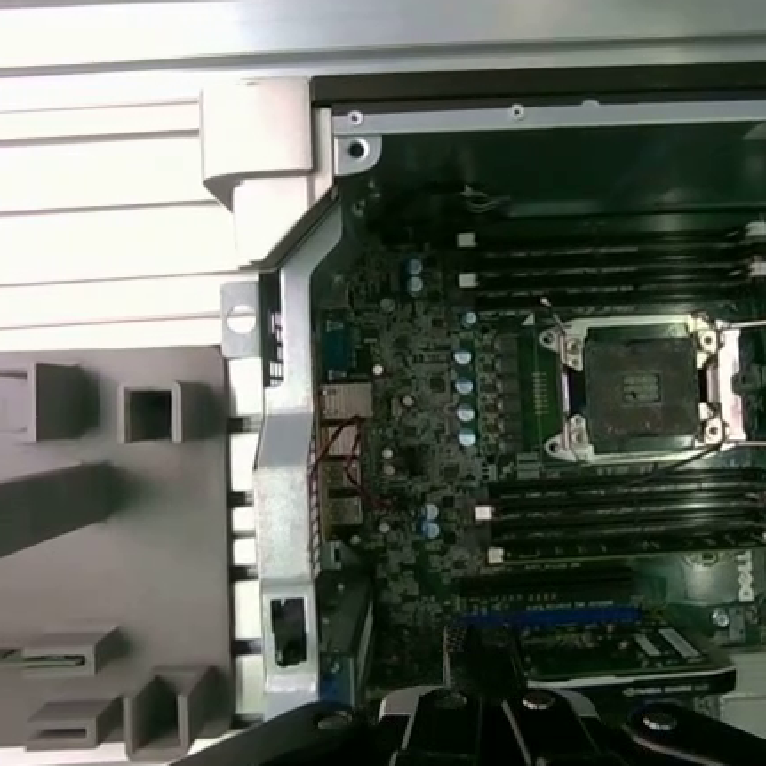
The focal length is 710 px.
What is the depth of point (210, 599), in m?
0.372
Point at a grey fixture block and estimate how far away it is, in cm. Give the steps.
Location: (61, 724)
Endpoints: (73, 701), (73, 749)
Apparent span = 749 - 701 = 48 px
Actual span: about 2.2 cm
Depth = focal length * actual span / apparent span = 710 * 2.2 / 48 = 32.5 cm
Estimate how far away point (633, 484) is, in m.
0.362
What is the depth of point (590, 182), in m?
0.302
